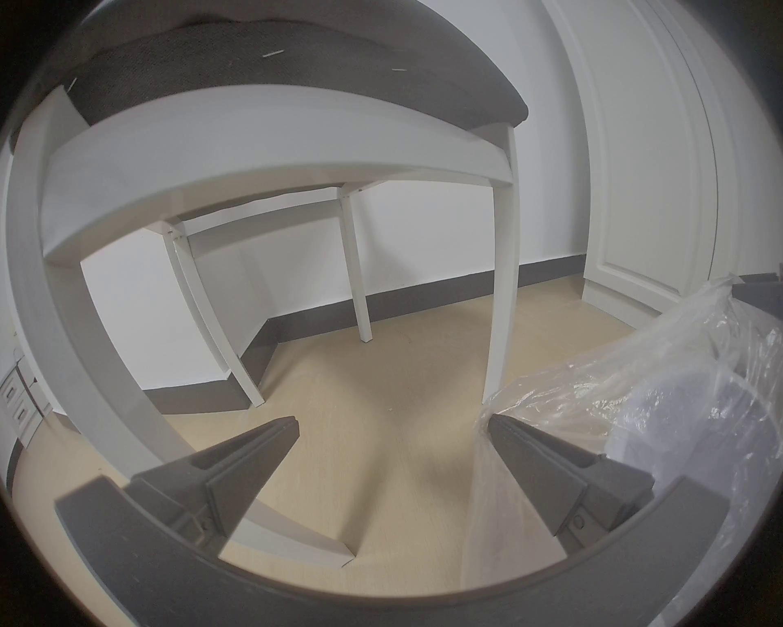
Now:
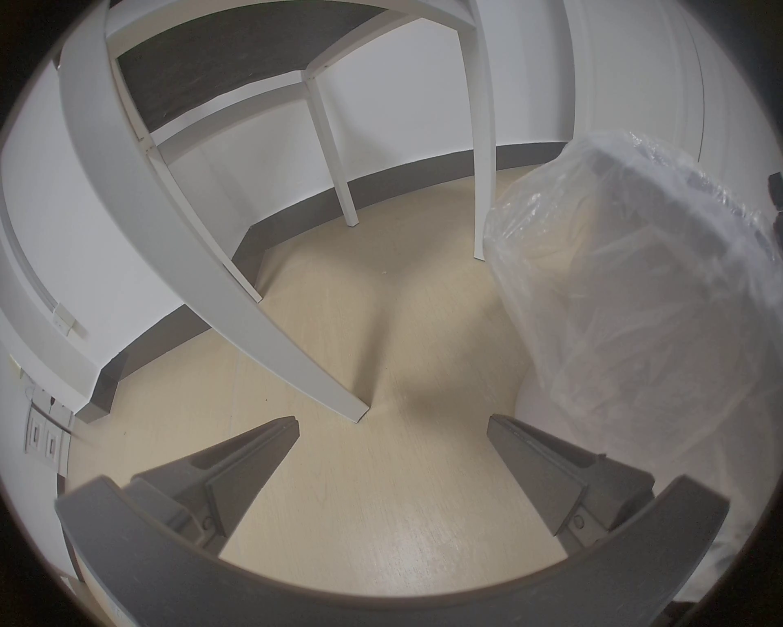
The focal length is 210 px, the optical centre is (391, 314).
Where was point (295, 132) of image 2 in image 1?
[325, 241]
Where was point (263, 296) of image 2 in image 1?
[265, 400]
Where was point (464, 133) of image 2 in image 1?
[487, 257]
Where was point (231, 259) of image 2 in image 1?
[242, 354]
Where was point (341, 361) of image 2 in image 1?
[333, 502]
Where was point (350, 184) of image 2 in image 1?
[368, 298]
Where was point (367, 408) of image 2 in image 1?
[352, 557]
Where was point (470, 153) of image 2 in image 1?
[486, 274]
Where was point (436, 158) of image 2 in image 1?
[454, 279]
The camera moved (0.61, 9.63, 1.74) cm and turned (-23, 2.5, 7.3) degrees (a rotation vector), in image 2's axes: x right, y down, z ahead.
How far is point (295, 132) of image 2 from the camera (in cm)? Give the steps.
Same point in image 1: (325, 241)
Lens distortion: too large to triangulate
Estimated depth ~ 42.1 cm
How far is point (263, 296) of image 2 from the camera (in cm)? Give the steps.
Same point in image 1: (265, 400)
Lens distortion: too large to triangulate
Estimated depth ~ 45.1 cm
